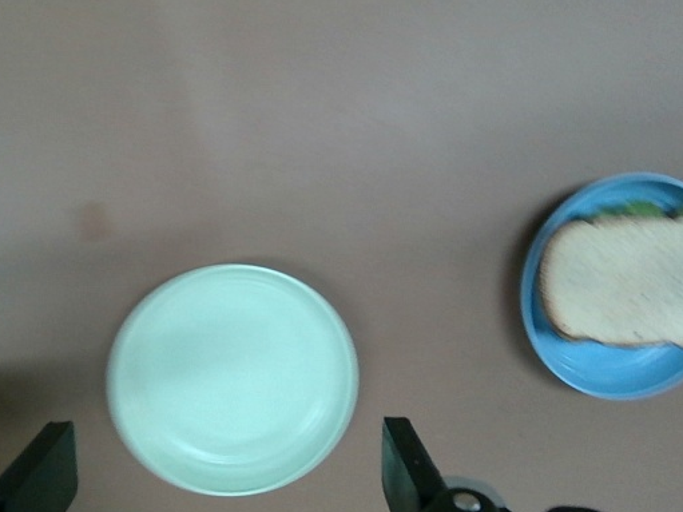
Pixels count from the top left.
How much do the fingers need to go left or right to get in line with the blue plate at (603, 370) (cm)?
31.7 centimetres to the right.
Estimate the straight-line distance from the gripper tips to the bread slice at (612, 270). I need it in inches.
16.1 inches.
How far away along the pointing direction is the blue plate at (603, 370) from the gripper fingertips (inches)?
11.6 inches.
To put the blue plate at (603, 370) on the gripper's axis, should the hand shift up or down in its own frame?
Down.
